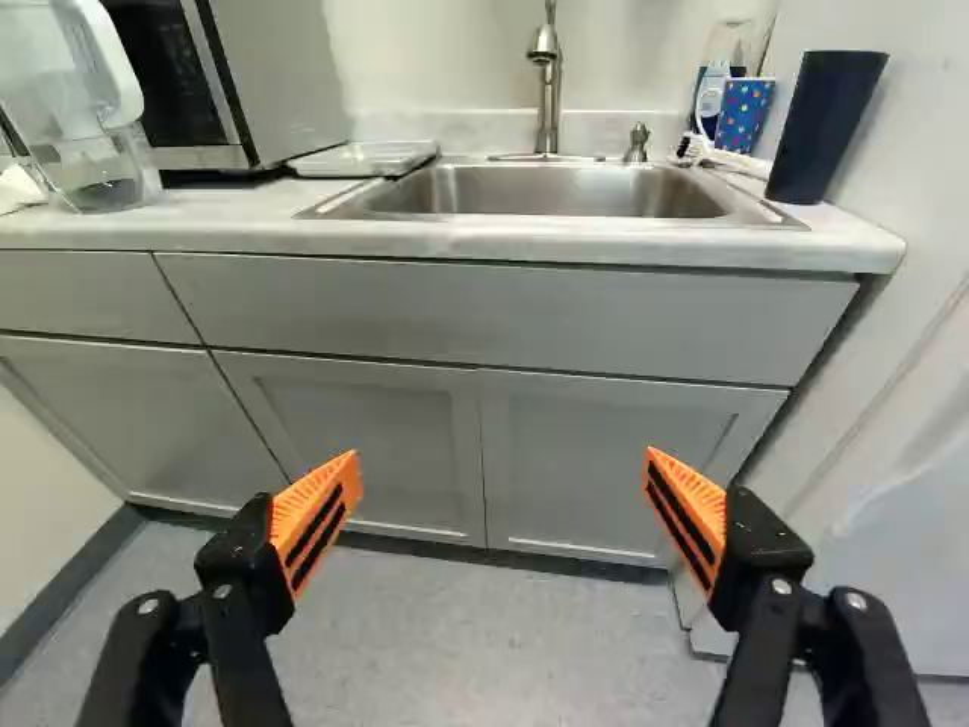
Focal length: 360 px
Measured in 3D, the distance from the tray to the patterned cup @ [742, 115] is 0.711 meters.
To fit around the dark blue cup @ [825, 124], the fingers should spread 0.079 meters.
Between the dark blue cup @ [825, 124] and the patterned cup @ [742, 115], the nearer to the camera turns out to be the dark blue cup.
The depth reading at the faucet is 0.686 meters.
